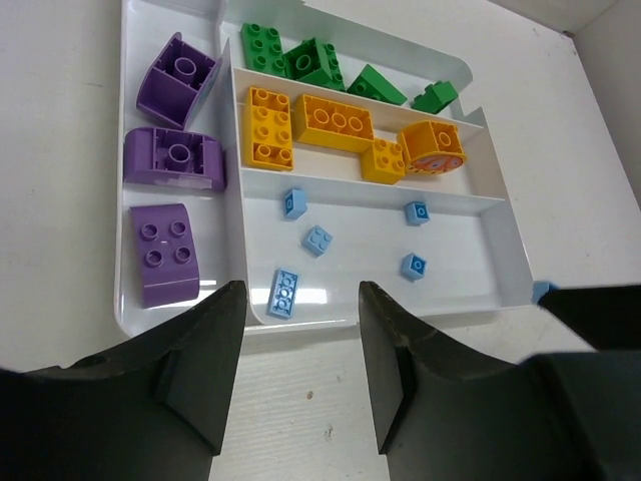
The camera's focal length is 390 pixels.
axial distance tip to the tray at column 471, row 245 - 0.153 m.
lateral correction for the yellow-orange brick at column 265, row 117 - Left.
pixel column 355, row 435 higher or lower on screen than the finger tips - Lower.
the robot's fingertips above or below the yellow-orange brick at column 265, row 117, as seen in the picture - Below.
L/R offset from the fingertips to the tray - Right 0.148 m.
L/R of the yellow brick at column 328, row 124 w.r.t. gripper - Right.
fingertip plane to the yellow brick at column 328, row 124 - 0.190 m.
